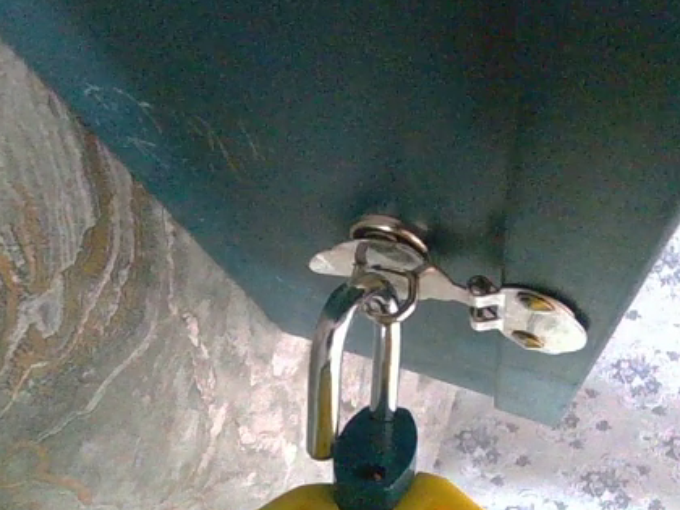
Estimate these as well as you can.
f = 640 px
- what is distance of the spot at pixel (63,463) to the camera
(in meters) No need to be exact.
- Approx. 0.10 meters
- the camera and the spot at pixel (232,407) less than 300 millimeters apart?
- Yes
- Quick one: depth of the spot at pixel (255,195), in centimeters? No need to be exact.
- Approx. 9 centimeters
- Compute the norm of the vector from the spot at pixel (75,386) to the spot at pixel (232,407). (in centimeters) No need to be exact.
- Approx. 6 centimeters
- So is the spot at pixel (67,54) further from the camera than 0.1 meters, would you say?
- No
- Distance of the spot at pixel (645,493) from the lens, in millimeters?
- Approx. 597 millimeters
